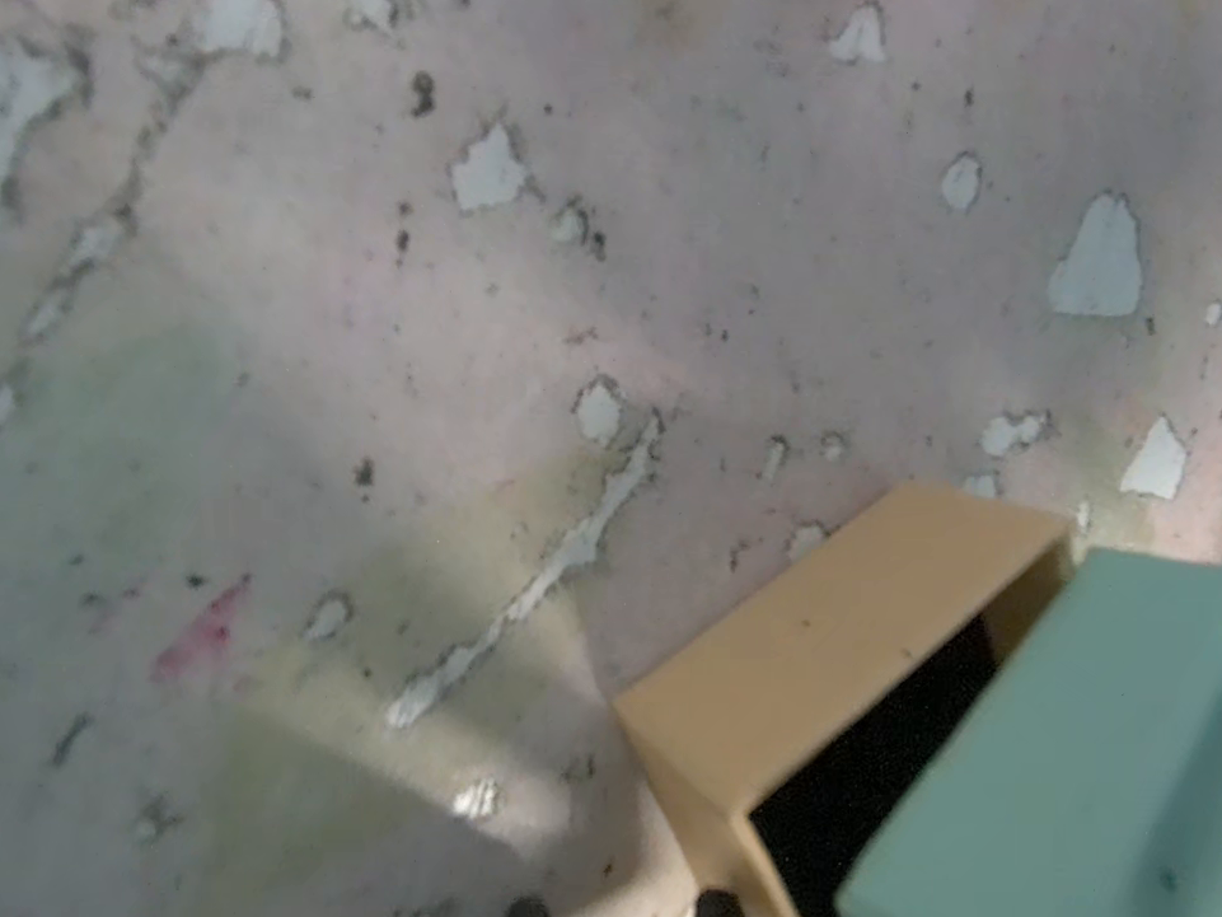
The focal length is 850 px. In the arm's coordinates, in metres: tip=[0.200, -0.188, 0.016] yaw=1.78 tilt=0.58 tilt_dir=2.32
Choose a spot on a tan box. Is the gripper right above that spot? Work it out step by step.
Tan box: at (822, 634)
Where the gripper would land: (605, 885)
Offset right in the image ≈ 0.020 m
Offset up in the image ≈ 0.028 m
Image right, in the arm's axes = (cos(yaw), sin(yaw)) = (cos(1.78), sin(1.78)) = (-0.208, 0.978)
Image up, in the arm's axes = (-sin(yaw), cos(yaw)) = (-0.978, -0.208)
Move = offset right · image right + offset up · image up = 0.020 · (-0.208, 0.978) + 0.028 · (-0.978, -0.208) = (-0.032, 0.014) m
Target = tip + move = (0.200, -0.188) + (-0.032, 0.014) = (0.168, -0.174) m
Distance to move = √((-0.032)² + 0.014²) = 0.035 m
Lined up (within 0.02 m)? 0.035 ≥ 0.02, so no
